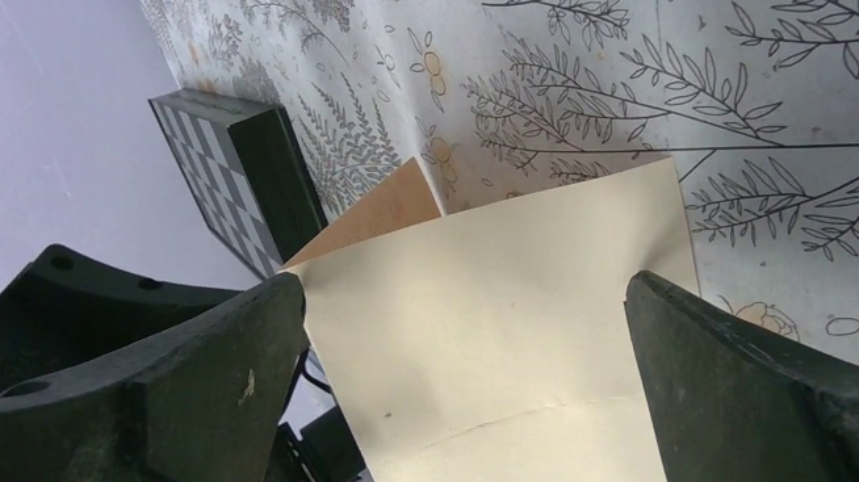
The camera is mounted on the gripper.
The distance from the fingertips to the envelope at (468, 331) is 17 millimeters.
